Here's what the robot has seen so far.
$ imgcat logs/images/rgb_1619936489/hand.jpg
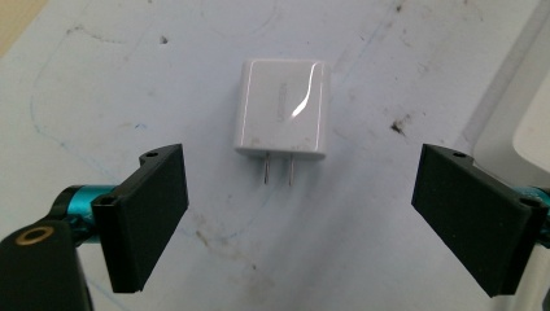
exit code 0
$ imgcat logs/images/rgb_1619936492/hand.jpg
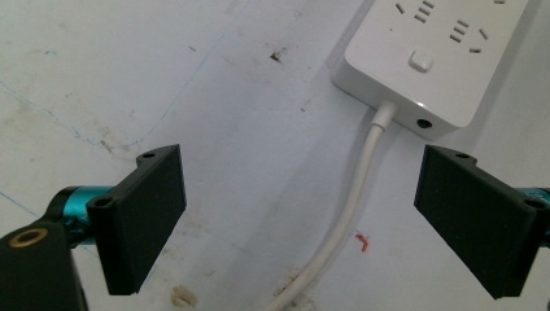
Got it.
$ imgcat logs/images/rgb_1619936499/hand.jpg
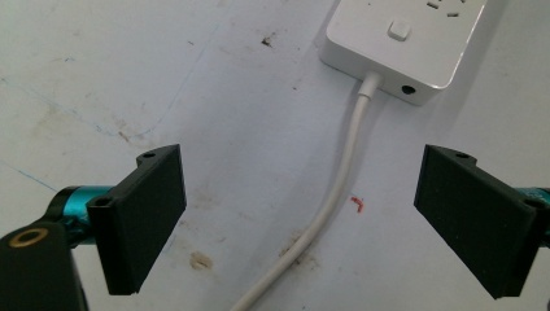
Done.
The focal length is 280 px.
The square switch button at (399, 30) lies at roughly 179 millimetres from the camera.
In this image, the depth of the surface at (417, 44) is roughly 180 millimetres.
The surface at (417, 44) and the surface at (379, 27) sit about 26 millimetres from each other.
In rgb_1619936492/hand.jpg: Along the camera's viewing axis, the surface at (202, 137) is 186 millimetres out.
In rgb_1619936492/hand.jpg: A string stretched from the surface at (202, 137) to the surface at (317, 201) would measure 86 millimetres.
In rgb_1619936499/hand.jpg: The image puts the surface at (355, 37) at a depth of 182 millimetres.
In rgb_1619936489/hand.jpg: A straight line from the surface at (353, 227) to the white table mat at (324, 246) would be 19 millimetres long.
